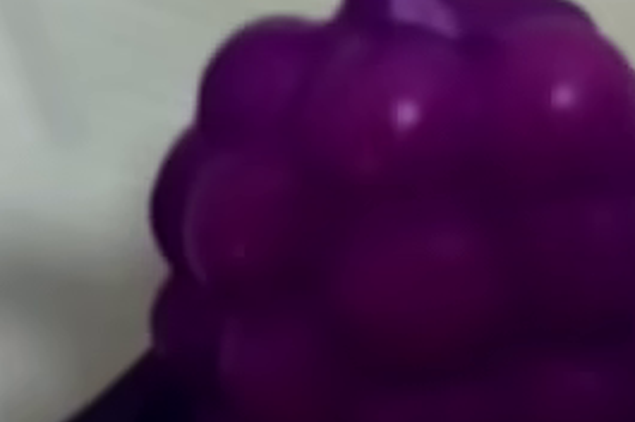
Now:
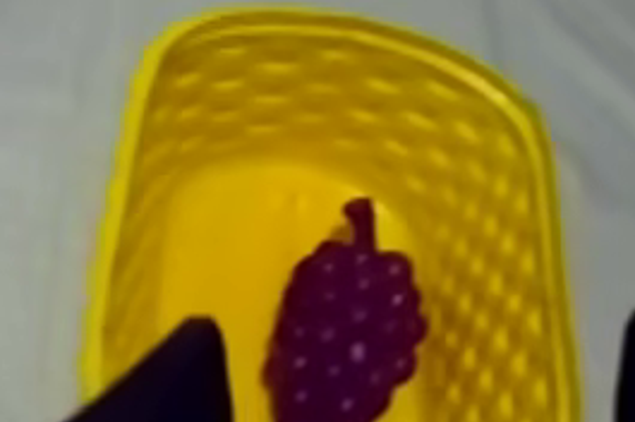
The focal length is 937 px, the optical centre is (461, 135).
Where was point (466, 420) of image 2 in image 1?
out of view
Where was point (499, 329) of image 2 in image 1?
out of view
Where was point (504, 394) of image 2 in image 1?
out of view
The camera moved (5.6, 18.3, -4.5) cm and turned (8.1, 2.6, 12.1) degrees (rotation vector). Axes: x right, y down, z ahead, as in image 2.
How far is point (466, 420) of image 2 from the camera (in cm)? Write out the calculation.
Same point in image 1: out of view, so can't triangulate
Depth by eye ≈ 38.6 cm
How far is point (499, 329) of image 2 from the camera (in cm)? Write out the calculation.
Same point in image 1: out of view, so can't triangulate
Depth by eye ≈ 39.5 cm
